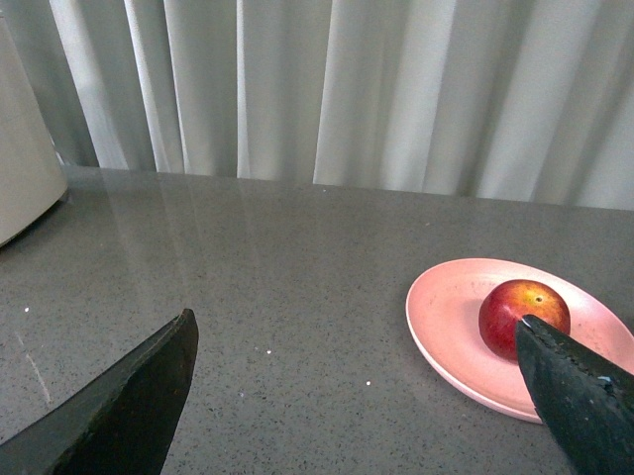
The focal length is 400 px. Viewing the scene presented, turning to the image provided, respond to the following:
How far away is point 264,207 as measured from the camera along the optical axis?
687 millimetres

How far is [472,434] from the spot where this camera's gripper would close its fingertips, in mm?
291

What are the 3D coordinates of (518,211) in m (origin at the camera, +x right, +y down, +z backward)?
(0.350, -0.056, -0.681)

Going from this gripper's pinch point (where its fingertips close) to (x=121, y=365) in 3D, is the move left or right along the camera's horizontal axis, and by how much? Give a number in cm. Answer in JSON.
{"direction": "left", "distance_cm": 4.8}

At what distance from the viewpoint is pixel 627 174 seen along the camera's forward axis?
0.668 metres

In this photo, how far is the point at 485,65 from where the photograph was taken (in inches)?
23.79

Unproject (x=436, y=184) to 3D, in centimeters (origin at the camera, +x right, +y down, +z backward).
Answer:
(22.2, -10.9, -73.2)

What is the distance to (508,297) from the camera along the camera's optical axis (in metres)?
0.375

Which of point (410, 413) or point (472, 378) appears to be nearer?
point (410, 413)

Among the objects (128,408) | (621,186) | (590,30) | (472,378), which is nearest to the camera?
(128,408)

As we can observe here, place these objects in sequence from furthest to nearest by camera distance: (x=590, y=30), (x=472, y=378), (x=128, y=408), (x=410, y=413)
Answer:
(x=590, y=30) → (x=472, y=378) → (x=410, y=413) → (x=128, y=408)

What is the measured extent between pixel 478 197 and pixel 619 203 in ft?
0.784

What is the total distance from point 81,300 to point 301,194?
39.8cm

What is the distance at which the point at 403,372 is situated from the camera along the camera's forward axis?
1.251 feet

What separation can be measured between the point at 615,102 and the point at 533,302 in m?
0.469

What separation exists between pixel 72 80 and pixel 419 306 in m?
0.765

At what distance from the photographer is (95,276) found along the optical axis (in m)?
0.514

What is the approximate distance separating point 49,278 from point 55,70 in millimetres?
459

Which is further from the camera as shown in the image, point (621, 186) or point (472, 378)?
point (621, 186)

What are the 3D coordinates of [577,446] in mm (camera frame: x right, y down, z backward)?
(53, 41, -79)

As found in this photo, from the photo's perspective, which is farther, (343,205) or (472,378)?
(343,205)

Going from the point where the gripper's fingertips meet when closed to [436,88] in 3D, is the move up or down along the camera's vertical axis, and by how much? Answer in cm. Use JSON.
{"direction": "up", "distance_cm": 26.5}

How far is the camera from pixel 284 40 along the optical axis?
2.089 feet

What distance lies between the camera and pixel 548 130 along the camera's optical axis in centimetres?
63.5

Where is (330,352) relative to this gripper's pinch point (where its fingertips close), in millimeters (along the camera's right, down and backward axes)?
(5, 90, -302)

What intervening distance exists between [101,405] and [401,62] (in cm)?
66.4

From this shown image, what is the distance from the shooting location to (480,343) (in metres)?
0.410
